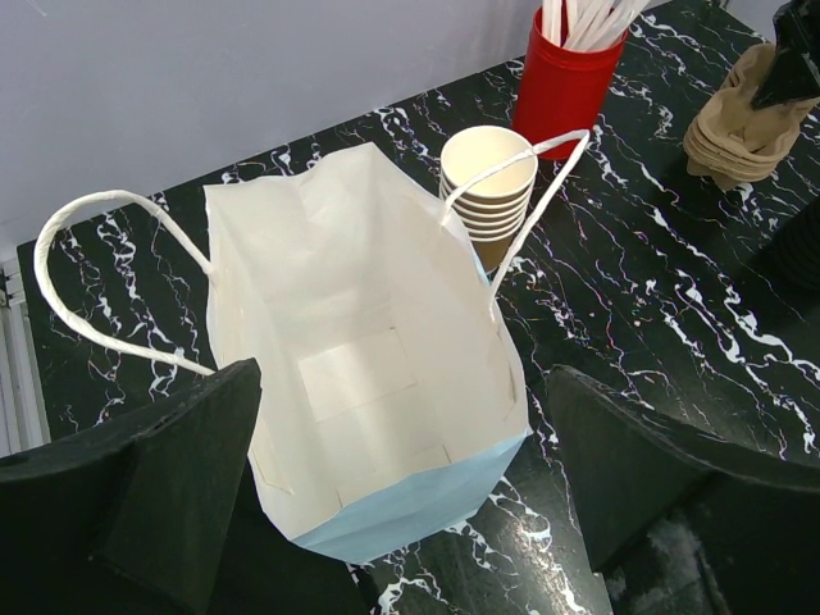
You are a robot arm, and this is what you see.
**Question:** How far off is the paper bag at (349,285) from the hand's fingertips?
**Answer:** Roughly 29.4 cm.

